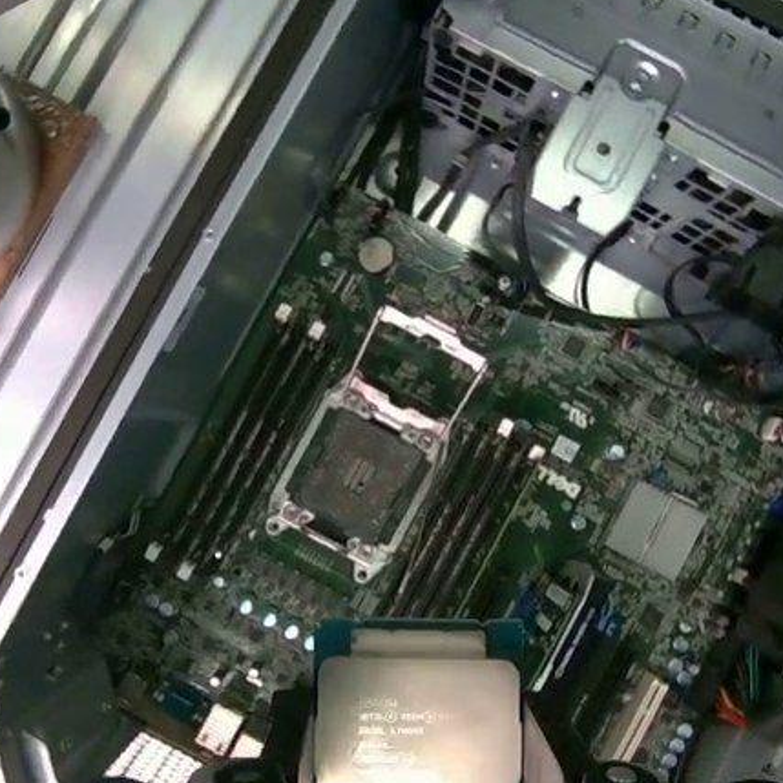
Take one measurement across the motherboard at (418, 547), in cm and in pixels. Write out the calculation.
Real size ≈ 30.5 cm
Edge pixels: (199, 429), (685, 690)
Size in pixels = √((685 - 199)² + (690 - 429)²) = 552 px
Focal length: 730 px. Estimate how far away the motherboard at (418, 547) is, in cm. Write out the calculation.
Distance from the camera = focal length × real size / size in pixels = 730 × 30.5 / 552 = 40.3 cm
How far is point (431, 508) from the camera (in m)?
0.399
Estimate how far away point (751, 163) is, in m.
0.330
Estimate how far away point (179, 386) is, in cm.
34.2
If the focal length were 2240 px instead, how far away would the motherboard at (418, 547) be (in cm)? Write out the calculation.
Distance from the camera = focal length × real size / size in pixels = 2240 × 30.5 / 552 = 123.8 cm
